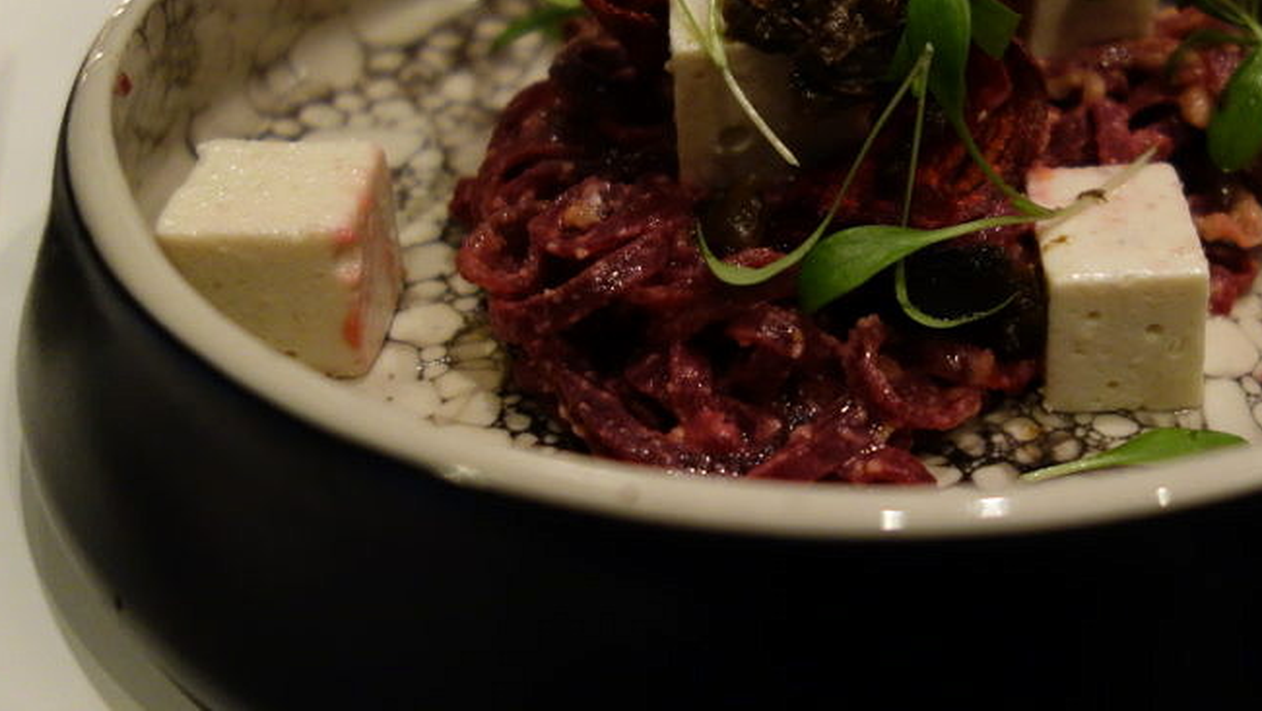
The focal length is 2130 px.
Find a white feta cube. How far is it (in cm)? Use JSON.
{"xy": [1121, 290], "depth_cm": 25.0}
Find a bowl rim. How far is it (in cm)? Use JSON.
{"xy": [812, 500], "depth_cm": 19.1}
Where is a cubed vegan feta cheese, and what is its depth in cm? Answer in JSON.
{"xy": [292, 245], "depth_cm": 25.2}
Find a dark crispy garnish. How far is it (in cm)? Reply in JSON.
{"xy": [824, 10], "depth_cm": 25.2}
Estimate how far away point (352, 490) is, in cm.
19.8
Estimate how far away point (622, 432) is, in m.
0.245
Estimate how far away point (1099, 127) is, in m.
0.285
